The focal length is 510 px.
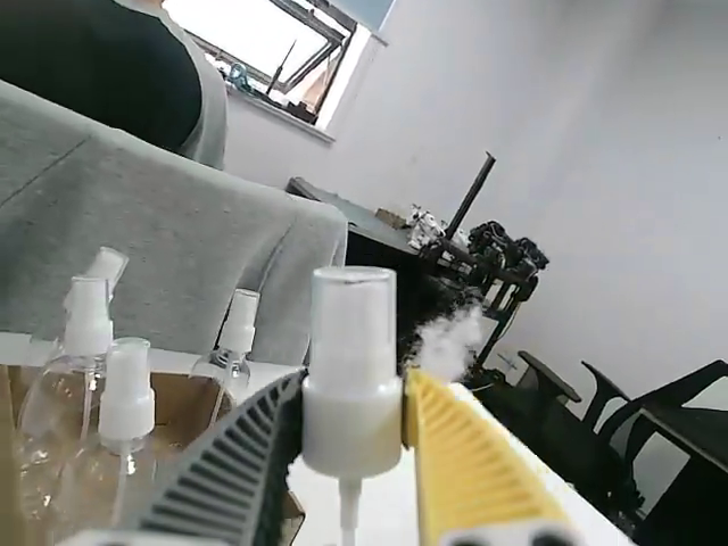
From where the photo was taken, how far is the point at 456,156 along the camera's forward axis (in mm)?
2628

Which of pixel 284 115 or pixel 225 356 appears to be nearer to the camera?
pixel 225 356

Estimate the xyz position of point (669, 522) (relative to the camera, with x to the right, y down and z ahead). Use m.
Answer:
(0.712, 0.583, 1.203)

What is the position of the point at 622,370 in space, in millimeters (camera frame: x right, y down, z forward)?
(1136, 426, 2283)

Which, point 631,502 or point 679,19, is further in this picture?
point 679,19

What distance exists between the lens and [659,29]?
8.207 feet

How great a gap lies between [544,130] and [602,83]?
0.35 meters

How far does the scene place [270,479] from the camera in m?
0.09

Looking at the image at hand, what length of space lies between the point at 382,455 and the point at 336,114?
88.97 inches

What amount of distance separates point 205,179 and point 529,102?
8.487ft

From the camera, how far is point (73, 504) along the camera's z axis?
229mm

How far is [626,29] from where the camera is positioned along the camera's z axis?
2624 mm

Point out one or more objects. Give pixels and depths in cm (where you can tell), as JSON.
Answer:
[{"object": "pale wall", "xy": [590, 137], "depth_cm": 264.9}, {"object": "dark desk", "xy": [381, 231], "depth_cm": 214.5}, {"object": "bright window", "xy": [246, 23]}]

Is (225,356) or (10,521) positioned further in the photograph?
(225,356)

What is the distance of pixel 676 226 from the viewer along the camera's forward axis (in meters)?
2.27

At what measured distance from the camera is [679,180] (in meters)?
2.30

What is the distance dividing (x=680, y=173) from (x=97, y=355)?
2601 mm

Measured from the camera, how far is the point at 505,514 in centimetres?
8.1
